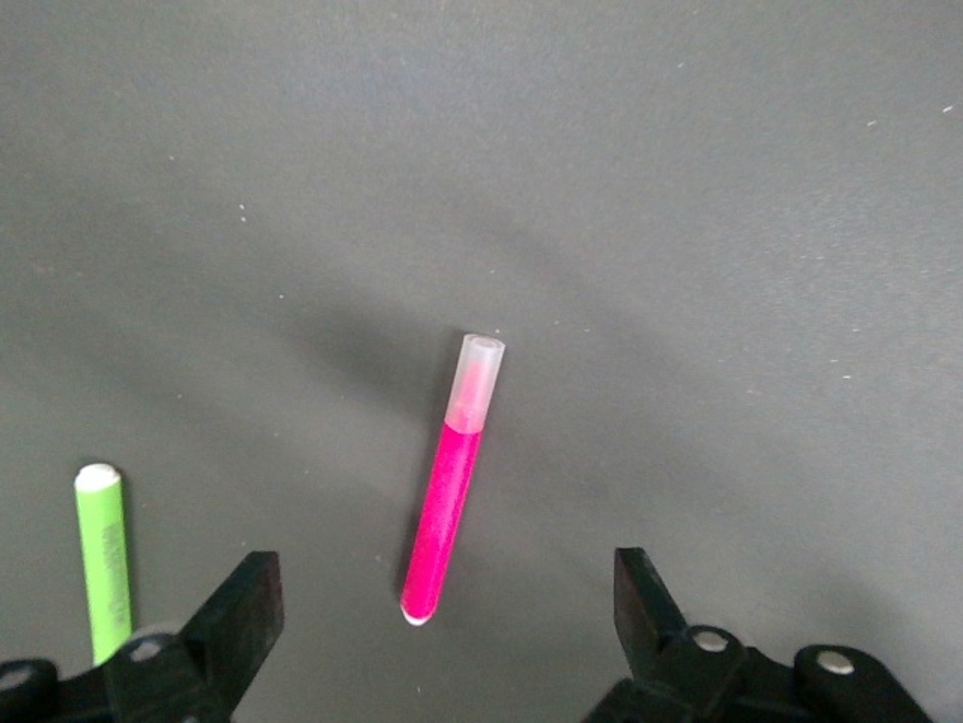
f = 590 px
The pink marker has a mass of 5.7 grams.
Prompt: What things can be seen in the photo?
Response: Pink marker, green marker, black gripper fingers, grey surface

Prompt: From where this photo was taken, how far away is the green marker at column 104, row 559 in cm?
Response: Approx. 23.9 centimeters.

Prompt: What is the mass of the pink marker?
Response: The pink marker has a mass of 5.7 grams.

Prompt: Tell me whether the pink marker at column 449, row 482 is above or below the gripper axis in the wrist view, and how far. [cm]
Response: Up: 1.3 centimeters.

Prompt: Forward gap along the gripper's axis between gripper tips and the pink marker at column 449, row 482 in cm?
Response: Approx. 6.2 centimeters.

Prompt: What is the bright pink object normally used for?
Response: Drawing or colouring

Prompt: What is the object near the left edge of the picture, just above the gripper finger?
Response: It is a green marker with a white end.

